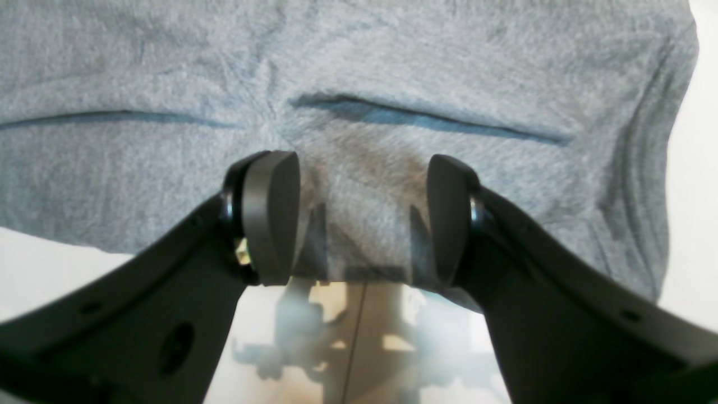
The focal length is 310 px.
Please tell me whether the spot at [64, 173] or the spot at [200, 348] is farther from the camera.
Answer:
The spot at [64, 173]
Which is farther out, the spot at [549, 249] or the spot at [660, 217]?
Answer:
The spot at [660, 217]
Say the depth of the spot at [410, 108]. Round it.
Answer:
Around 17 centimetres
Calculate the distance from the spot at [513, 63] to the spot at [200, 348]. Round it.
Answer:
Around 20 centimetres
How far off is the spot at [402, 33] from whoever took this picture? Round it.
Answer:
Around 18 centimetres
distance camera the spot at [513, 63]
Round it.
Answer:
Around 17 centimetres
